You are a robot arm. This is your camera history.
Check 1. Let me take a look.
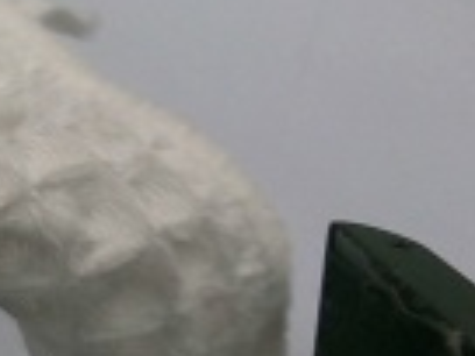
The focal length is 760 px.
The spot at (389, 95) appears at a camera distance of 26.4 cm.
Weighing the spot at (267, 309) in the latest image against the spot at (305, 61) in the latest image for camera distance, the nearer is the spot at (267, 309) in the latest image.
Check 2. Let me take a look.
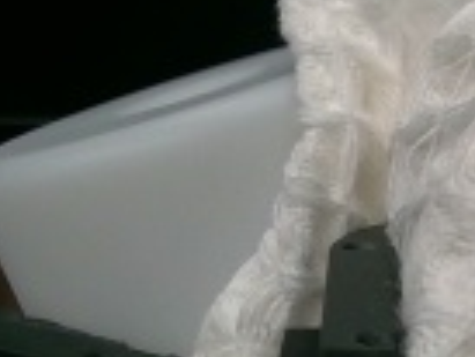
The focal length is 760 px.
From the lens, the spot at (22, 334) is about 13.0 cm away.
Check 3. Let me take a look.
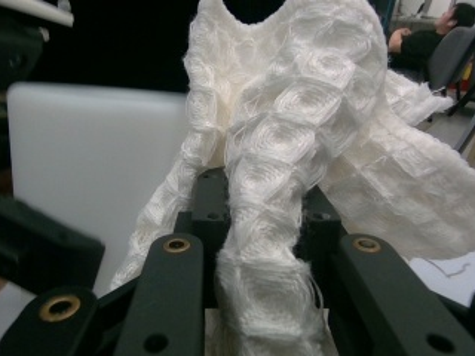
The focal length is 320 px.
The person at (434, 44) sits 281.6 cm from the camera.
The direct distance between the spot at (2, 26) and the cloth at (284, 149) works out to 13.8 cm.
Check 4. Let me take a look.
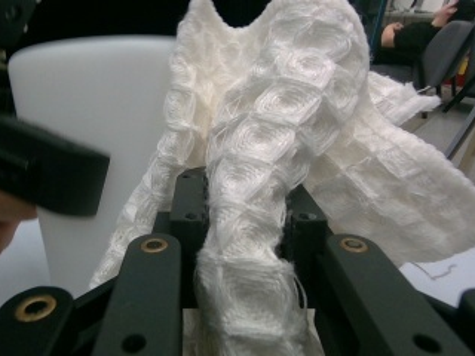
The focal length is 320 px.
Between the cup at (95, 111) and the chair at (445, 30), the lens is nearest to the cup.
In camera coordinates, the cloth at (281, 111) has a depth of 8.8 cm.
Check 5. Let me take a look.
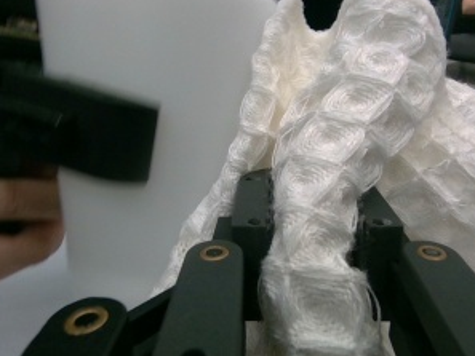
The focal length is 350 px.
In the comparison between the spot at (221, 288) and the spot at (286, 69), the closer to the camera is the spot at (221, 288).
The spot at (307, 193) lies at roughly 7.9 cm from the camera.
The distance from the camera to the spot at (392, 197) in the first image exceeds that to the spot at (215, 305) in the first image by 14.1 cm.
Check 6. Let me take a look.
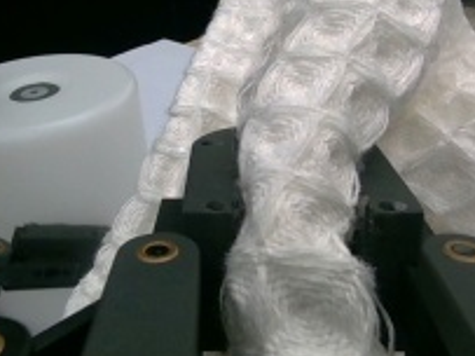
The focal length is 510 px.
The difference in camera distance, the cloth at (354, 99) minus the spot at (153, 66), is -46.2 cm.
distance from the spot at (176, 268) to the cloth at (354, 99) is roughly 4.1 cm
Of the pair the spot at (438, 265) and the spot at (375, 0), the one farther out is the spot at (375, 0).
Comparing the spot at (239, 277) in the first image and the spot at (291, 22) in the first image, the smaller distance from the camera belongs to the spot at (239, 277) in the first image.
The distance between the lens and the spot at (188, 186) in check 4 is 9.3 cm.
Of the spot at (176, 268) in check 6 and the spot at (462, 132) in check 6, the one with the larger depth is the spot at (462, 132) in check 6.
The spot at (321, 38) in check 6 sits 8.7 cm from the camera.
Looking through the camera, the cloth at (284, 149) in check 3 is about 8.4 cm away.
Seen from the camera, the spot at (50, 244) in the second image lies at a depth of 15.6 cm.
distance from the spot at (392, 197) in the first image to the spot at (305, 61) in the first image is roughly 6.2 cm
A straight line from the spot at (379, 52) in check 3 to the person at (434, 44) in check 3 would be 337.0 cm long.
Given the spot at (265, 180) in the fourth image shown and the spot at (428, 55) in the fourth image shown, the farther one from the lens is the spot at (428, 55) in the fourth image shown.
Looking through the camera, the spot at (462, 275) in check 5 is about 6.1 cm away.
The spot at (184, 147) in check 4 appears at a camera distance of 10.7 cm.
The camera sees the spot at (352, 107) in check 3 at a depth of 9.0 cm.
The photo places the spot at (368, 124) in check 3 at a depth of 10.5 cm.
